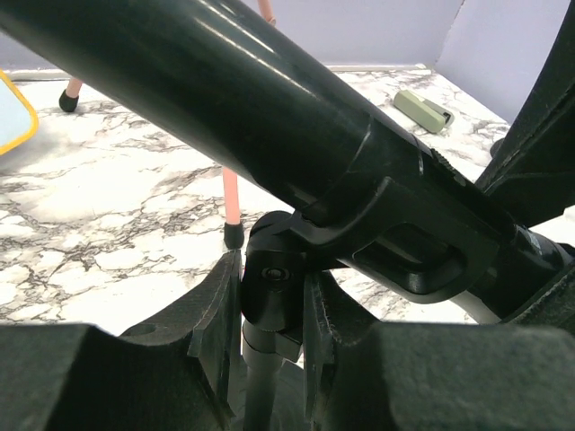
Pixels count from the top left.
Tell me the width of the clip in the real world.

About 1.8 in

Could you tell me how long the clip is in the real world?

About 4.2 in

